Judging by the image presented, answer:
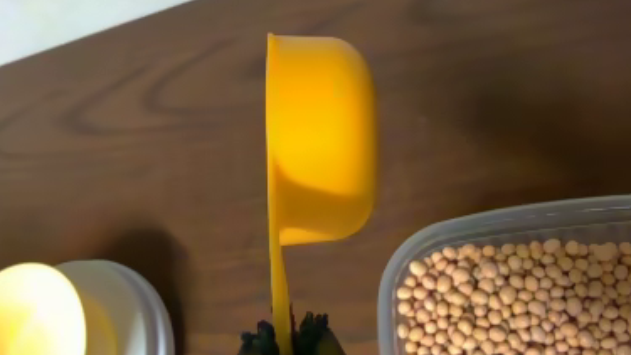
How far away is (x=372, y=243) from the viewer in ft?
1.163

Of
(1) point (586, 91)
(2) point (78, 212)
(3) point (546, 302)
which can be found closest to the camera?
(3) point (546, 302)

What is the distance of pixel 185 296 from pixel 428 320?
0.627ft

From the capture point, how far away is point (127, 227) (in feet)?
1.403

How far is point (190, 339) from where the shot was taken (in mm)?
367

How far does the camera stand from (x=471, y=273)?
269 millimetres

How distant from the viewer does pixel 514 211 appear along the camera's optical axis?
0.260 metres

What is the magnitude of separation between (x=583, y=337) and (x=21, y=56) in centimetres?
58.4

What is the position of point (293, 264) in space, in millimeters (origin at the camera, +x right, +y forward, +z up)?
(-15, 366, -59)

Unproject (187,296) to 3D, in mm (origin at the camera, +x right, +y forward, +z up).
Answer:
(-91, 382, -85)

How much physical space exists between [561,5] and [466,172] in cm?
13.8

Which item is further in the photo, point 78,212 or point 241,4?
point 241,4

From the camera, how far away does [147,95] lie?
0.484m

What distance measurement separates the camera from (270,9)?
47.8 cm

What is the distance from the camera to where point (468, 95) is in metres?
0.379

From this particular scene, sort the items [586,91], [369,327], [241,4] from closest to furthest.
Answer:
[369,327] → [586,91] → [241,4]

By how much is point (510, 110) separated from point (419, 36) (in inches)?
3.65

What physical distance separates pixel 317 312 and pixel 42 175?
303mm

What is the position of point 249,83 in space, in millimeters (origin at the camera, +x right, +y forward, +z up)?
(-55, 449, 78)

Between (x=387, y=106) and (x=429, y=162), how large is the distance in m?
0.055

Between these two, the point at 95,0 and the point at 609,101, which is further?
the point at 95,0

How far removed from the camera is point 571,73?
362 mm

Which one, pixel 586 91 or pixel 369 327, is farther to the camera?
pixel 586 91
